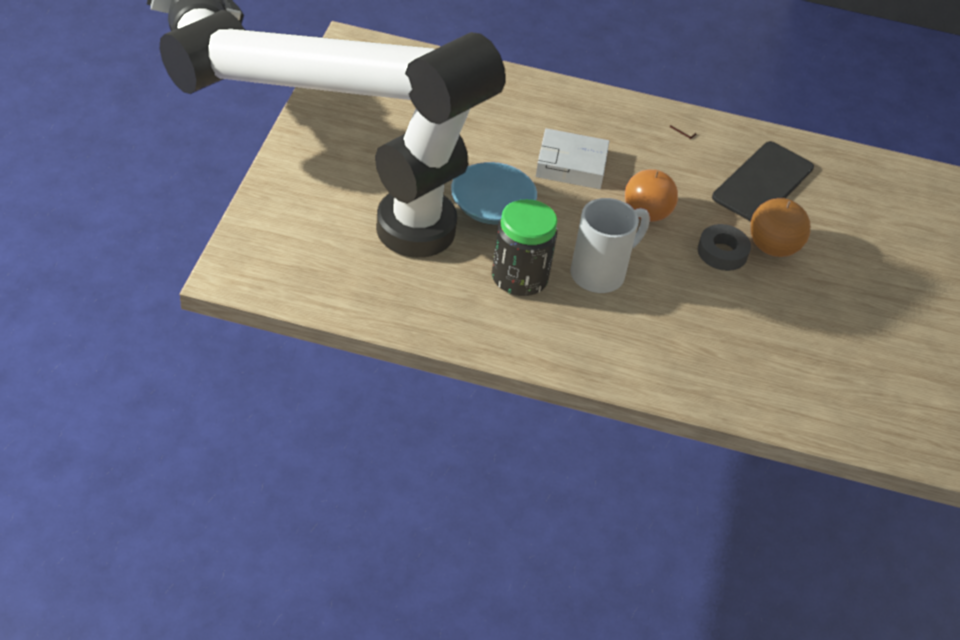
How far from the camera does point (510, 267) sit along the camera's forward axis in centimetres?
167.7

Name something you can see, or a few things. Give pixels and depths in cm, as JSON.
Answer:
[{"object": "mug", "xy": [604, 252], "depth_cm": 168.0}, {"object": "box", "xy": [572, 158], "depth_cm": 185.6}]

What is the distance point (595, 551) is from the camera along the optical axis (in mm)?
2396

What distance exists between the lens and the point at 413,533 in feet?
7.83

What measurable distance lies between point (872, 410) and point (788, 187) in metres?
0.38

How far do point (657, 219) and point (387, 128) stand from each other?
388 millimetres

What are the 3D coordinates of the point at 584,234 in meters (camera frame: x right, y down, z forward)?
(0.125, -0.102, 1.682)

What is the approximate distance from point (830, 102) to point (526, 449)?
1301 millimetres

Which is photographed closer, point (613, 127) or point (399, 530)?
point (613, 127)

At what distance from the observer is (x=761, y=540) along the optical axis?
8.020 feet

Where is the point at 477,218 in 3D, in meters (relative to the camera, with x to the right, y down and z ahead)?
(-0.003, -0.127, 1.764)

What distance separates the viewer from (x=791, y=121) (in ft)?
10.63

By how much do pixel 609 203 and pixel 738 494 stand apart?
965 millimetres

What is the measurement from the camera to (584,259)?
170.3cm

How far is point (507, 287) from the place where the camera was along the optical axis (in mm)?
1702

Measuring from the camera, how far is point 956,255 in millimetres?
1840

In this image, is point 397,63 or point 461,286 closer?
point 397,63

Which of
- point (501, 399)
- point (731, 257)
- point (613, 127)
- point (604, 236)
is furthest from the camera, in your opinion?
point (501, 399)
